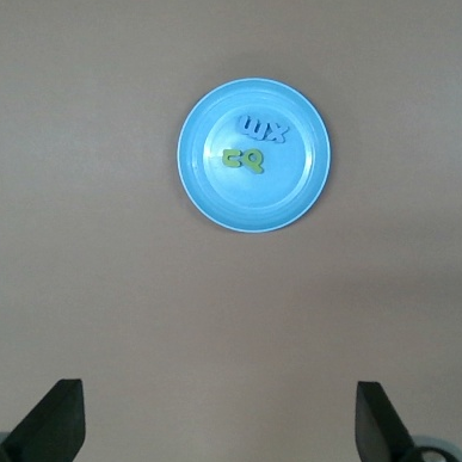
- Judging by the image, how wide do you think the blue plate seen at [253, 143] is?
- Around 19.9 centimeters
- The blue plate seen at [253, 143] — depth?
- Around 62.0 centimeters
